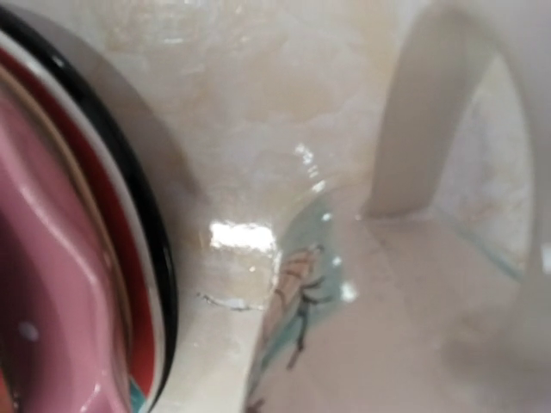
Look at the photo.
Question: Distance from point 513,157 to point 370,174?
1: 4.5 inches
2: 2.2 inches
Answer: 2

Question: Along the viewing direction, how far away is point 314,206?
1: 3.8 inches
2: 6.3 inches
Answer: 2

Question: From the camera, how far is point 370,174?
1: 19.4 inches
2: 3.5 inches
3: 6.2 inches
4: 11.0 inches
Answer: 3

Question: What's the straight distance from point 171,167 over to point 284,62?
1: 1.1 inches
2: 2.2 inches
Answer: 2

Question: In this picture, how far from the camera is point 16,125?
1: 5.9 inches
2: 3.7 inches
Answer: 2

Question: Report the point-to-point distance between point 16,125 and point 436,104.
1: 5.2 inches
2: 3.3 inches
Answer: 1

Question: how far away is point 171,167 from the camera in this shot
1: 6.3 inches
2: 1.6 inches
3: 3.2 inches
4: 12.4 inches
Answer: 1

